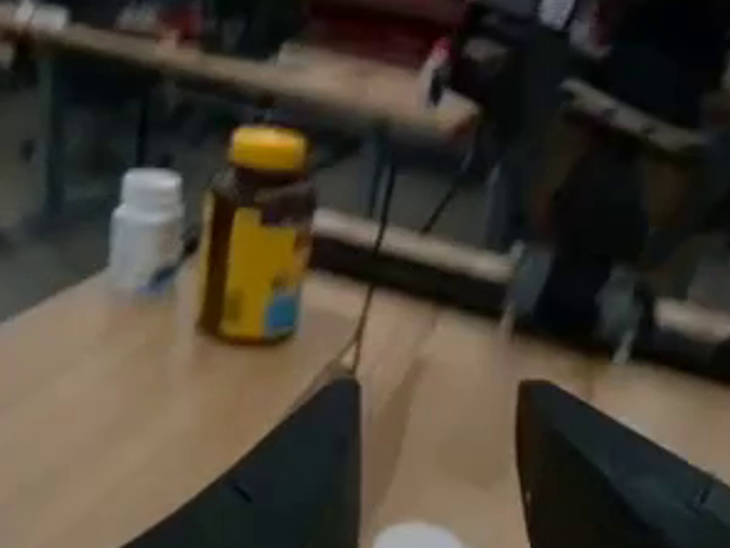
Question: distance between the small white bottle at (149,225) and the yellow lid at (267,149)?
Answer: The distance separating the small white bottle at (149,225) and the yellow lid at (267,149) is roughly 4.6 in.

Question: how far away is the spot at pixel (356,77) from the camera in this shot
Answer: By my estimate, the spot at pixel (356,77) is 103.3 in from the camera.

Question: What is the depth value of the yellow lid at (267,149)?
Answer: From the viewpoint of this photo, the yellow lid at (267,149) is 20.1 in away.

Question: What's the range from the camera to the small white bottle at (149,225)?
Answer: In camera coordinates, the small white bottle at (149,225) has a depth of 22.4 in.

